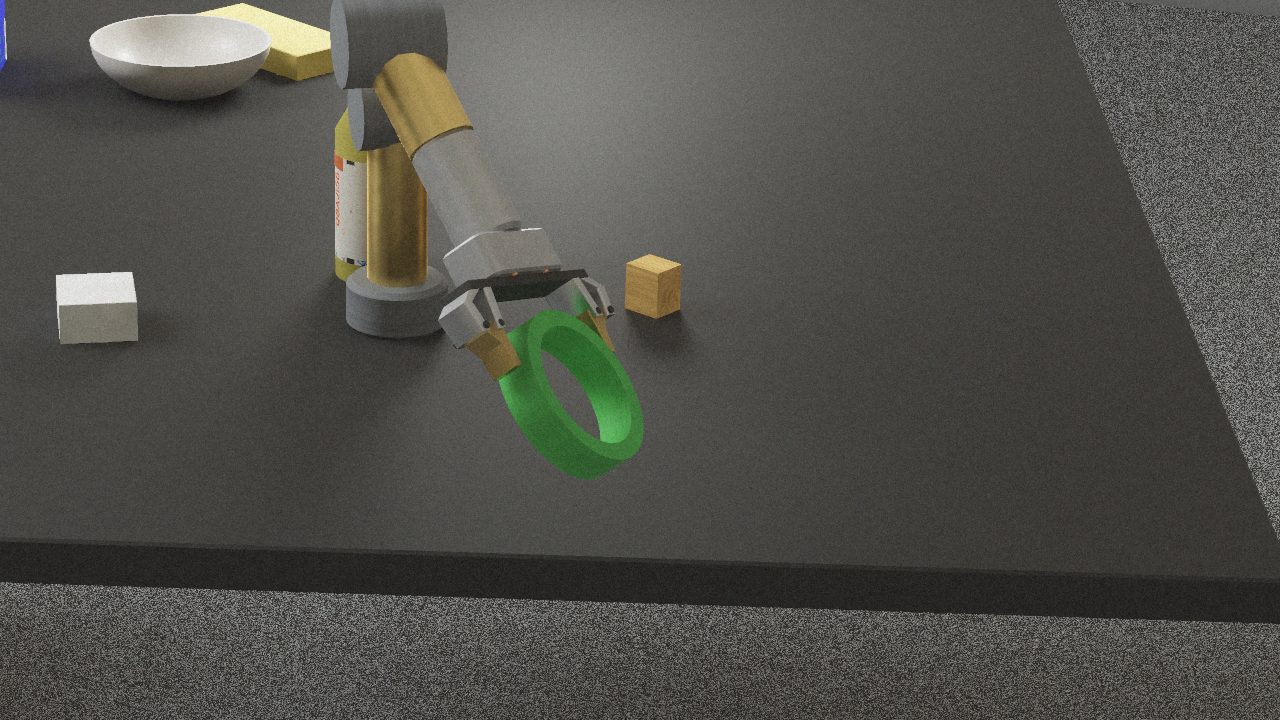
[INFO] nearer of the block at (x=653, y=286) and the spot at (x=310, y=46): the block at (x=653, y=286)
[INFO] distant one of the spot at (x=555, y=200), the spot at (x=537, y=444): the spot at (x=555, y=200)
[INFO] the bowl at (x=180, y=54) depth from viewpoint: 2.8 meters
